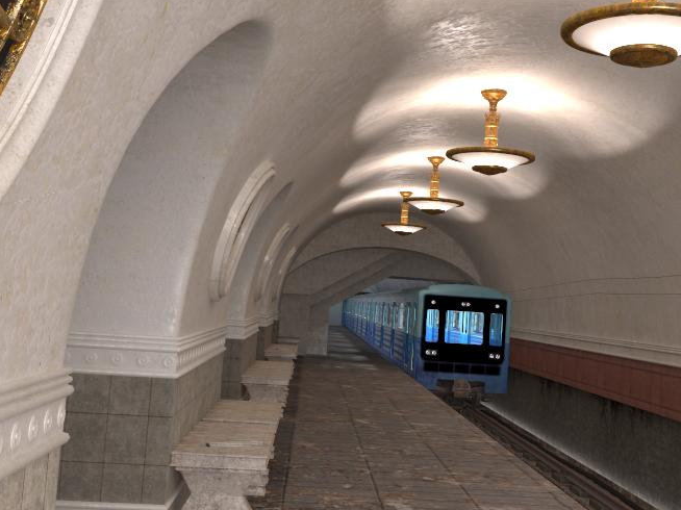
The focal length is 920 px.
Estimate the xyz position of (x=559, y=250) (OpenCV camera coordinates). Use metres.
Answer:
(3.89, -0.08, 16.18)

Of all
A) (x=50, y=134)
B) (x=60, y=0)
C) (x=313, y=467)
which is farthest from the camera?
(x=313, y=467)

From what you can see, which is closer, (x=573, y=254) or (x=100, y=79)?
(x=100, y=79)

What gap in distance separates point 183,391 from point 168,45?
11.7ft

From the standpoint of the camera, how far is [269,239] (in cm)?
1231

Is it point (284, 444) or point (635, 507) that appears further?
point (635, 507)

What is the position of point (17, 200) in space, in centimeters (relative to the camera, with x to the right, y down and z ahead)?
(-82, -14, 241)

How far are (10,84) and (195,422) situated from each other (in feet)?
17.8

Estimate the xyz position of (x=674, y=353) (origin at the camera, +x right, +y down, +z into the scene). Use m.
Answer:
(4.32, 1.28, 11.77)

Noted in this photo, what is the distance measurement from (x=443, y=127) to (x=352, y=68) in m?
5.37

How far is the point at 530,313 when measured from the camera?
19727mm

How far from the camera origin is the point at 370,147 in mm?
12750

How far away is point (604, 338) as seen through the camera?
14651mm

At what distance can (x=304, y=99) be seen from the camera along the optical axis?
697 cm

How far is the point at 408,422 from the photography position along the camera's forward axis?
1232 cm

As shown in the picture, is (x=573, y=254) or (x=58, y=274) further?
(x=573, y=254)

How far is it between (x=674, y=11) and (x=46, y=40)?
12.9 ft

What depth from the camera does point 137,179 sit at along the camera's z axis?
19.0 feet

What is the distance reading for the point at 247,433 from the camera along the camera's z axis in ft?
22.8

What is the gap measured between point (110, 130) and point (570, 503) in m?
5.73

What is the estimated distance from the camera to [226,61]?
5077 millimetres

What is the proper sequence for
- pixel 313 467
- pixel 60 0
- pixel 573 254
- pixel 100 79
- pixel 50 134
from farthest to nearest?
pixel 573 254, pixel 313 467, pixel 100 79, pixel 50 134, pixel 60 0

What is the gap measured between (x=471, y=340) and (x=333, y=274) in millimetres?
5730
